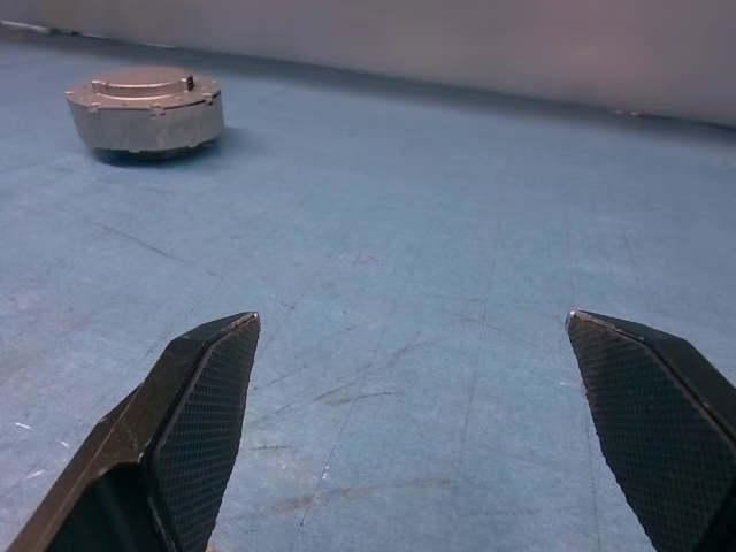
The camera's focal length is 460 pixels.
I'd like to know which is nearer the camera: pixel [508, 328] or pixel [696, 457]. Use a full sentence. -> When pixel [508, 328] and pixel [696, 457] are compared by distance to the camera, the closer is pixel [696, 457].
Next, the distance between pixel [697, 520] and pixel [705, 511]. I need it in millimeters. A rough figure will do. Use a full sentence. -> The direct distance between pixel [697, 520] and pixel [705, 511] works out to 3 mm.
does pixel [521, 372] sit further than 300 mm away from the lens
Reply YES or NO. -> NO
Is pixel [608, 328] farther from the camera than pixel [697, 520], or is it the other way around? Use a full sentence. -> Seen from the camera, of pixel [608, 328] and pixel [697, 520] the further one is pixel [608, 328].
